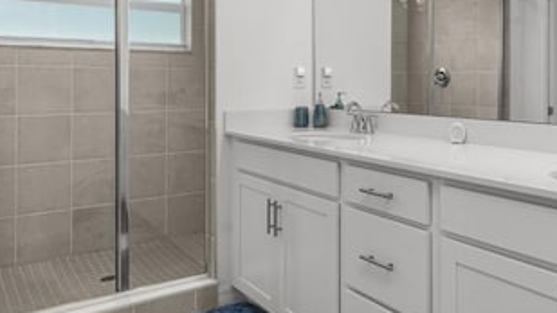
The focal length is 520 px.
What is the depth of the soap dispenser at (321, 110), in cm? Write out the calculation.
Edges: (320, 91), (320, 128)
Real size ≈ 19.4 cm
Size in the image = 128 - 91 = 37 px
Distance = focal length * real size / size in the image = 520 * 19.4 / 37 = 272.6 cm
